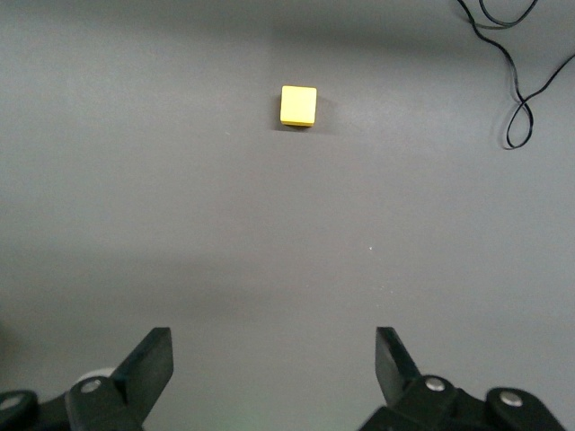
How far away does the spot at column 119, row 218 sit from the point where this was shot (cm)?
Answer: 59 cm
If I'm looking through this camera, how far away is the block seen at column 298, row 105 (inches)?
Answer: 20 in
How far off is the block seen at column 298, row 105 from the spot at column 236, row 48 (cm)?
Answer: 14 cm
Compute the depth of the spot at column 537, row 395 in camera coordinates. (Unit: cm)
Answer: 62 cm
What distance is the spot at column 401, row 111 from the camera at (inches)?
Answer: 22 in
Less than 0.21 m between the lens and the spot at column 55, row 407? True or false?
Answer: True
